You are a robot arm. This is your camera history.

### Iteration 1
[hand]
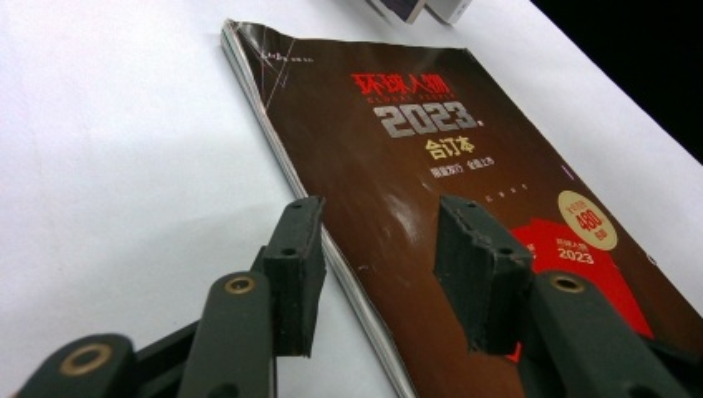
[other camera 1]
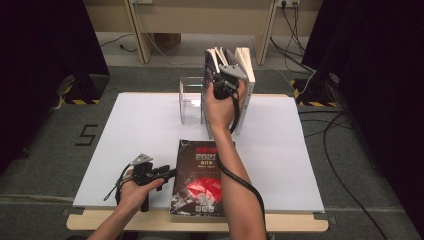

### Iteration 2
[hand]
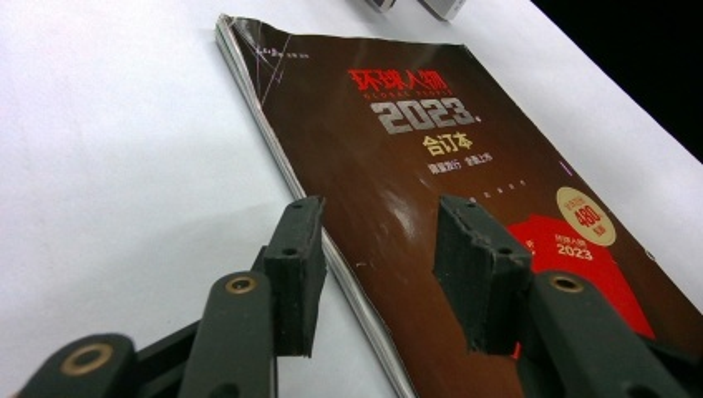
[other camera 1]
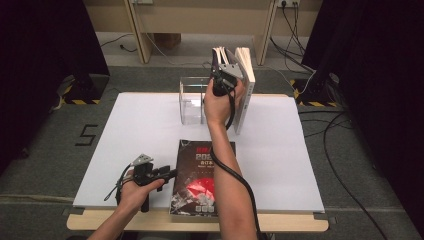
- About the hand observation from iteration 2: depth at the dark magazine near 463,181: 0.201 metres
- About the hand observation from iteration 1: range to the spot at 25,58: 0.141 metres
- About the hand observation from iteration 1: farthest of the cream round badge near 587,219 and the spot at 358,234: the cream round badge near 587,219
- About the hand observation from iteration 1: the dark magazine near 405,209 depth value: 0.172 metres
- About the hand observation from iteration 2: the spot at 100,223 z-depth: 0.116 metres
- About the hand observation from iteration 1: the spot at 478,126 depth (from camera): 0.245 metres
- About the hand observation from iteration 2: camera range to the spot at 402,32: 0.287 metres
